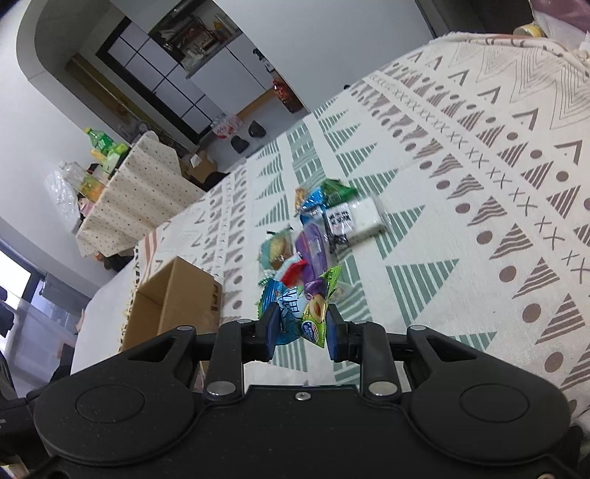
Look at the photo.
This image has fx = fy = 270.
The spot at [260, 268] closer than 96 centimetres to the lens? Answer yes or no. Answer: Yes
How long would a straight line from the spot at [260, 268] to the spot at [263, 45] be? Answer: Close to 132.6 centimetres.
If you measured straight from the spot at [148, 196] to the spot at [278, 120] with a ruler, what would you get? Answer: I'd say 138.9 centimetres.
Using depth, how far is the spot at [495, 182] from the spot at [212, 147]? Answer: Estimated: 282.8 centimetres.
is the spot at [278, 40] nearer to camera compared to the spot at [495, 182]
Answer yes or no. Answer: No
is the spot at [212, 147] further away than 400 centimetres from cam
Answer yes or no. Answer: No
